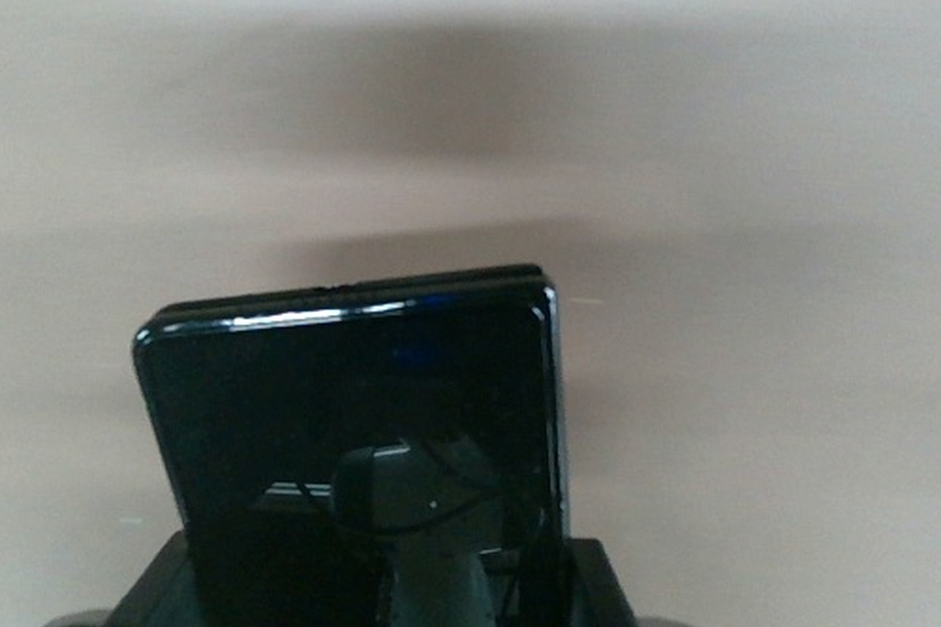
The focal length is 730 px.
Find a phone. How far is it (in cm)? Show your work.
Location: (273, 391)
Edges: (188, 537), (565, 500)
Apparent size = sqrt((565 - 188)**2 + (537 - 500)**2) = 379 px
Physical size ~ 7.1 cm
Depth = focal length * physical size / apparent size = 730 * 7.1 / 379 = 13.7 cm
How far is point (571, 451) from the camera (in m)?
0.208
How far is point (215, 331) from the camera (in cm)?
12.2
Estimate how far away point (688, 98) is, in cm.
16.9
